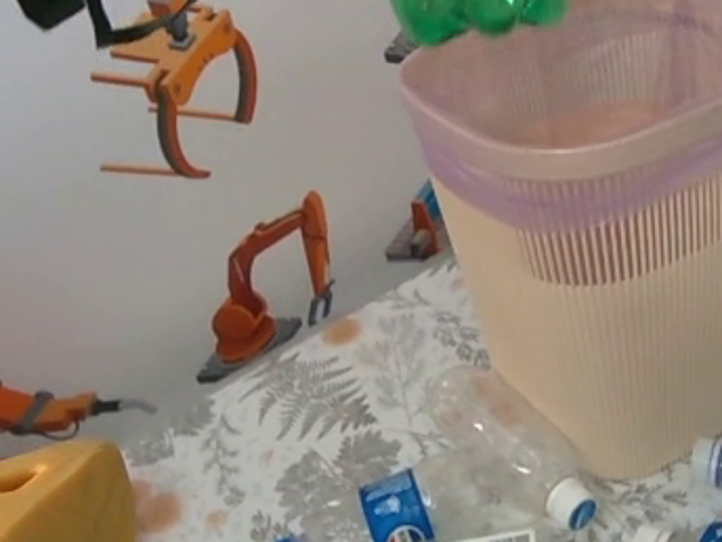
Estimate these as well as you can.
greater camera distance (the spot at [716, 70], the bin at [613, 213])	the spot at [716, 70]
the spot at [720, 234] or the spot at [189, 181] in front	the spot at [720, 234]
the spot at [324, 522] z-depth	68 cm
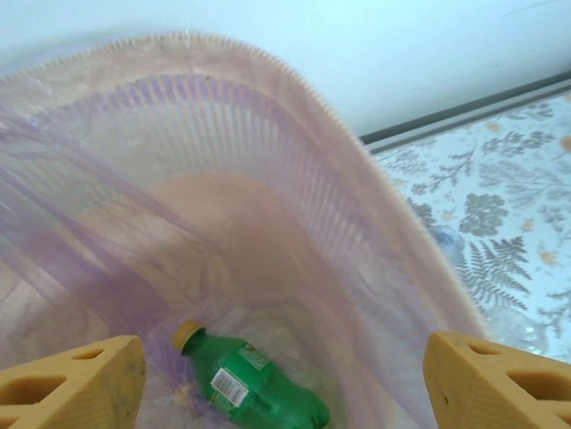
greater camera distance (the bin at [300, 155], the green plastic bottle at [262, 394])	the green plastic bottle
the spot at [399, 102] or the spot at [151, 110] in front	the spot at [151, 110]
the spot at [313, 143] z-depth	16 cm
